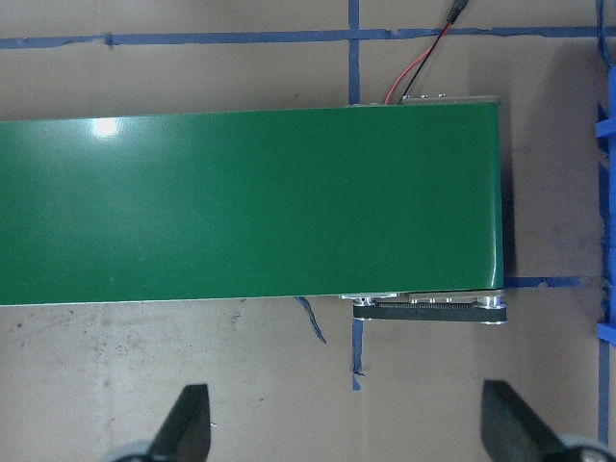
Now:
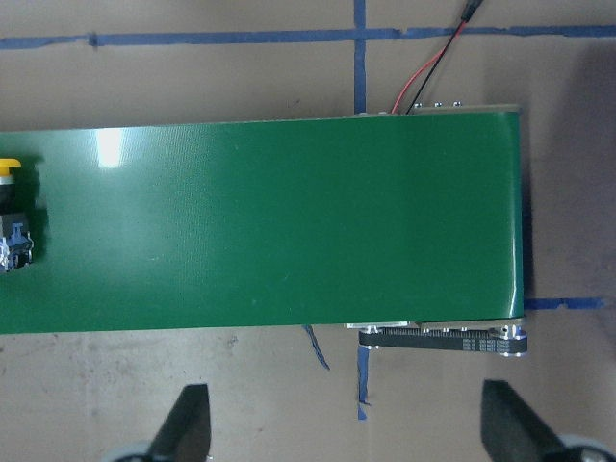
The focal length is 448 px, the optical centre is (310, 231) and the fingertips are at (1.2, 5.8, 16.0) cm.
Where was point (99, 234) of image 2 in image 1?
[108, 214]
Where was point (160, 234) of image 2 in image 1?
[165, 213]
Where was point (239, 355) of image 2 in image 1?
[242, 330]
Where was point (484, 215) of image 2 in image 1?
[467, 196]
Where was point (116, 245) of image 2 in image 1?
[123, 224]
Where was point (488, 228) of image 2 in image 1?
[470, 208]
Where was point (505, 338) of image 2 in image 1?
[487, 307]
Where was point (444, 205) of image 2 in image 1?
[430, 187]
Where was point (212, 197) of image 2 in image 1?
[215, 180]
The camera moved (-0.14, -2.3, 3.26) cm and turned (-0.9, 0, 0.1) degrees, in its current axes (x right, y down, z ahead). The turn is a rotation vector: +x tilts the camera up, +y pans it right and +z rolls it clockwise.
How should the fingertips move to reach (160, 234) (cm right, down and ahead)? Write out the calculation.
Match in image 1: (165, 213)
Lens distortion: small
With the camera's turn undone = (165, 213) rotated by (0.9, 0, -0.1) degrees = (165, 206)
Shift in y = 206 - 234 = -28 px
Pixels from centre = 206 - 231 = -25 px
Depth = (focal length * move down - pixels from centre * move ahead) / shift = (448 * (-2.3) - (-25) * 3.26) / (-28) = (-1030.4 - (-81.5)) / (-28) = -948.9 / (-28) = 33.9 cm
Right of the camera = (x - centre x) * depth / focal length = (160 - 310) * 33.9 / 448 = -11.4 cm
Down from the camera = (y - centre y) * depth / focal length = (234 - 231) * 33.9 / 448 = 0.2 cm
Offset = (right, down, depth) - fingertips = (-11.4, 0.2, 33.9) - (1.2, 5.8, 16.0) = (-12.6, -5.6, 17.9) cm
Would the fingertips close on that exact spot? no
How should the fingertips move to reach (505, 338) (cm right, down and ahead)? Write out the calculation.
Match in image 1: (487, 307)
Lens distortion: small
With the camera's turn undone = (487, 307) rotated by (0.9, 0, -0.1) degrees = (487, 299)
Shift in y = 299 - 338 = -39 px
Pixels from centre = 299 - 231 = 68 px
Depth = (focal length * move down - pixels from centre * move ahead) / shift = (448 * (-2.3) - 68 * 3.26) / (-39) = (-1030.4 - 221.68) / (-39) = -1252.08 / (-39) = 32.1 cm
Right of the camera = (x - centre x) * depth / focal length = (505 - 310) * 32.1 / 448 = 14.0 cm
Down from the camera = (y - centre y) * depth / focal length = (338 - 231) * 32.1 / 448 = 7.7 cm
Offset = (right, down, depth) - fingertips = (14.0, 7.7, 32.1) - (1.2, 5.8, 16.0) = (12.8, 1.9, 16.1) cm
Would the fingertips close on that exact spot? no
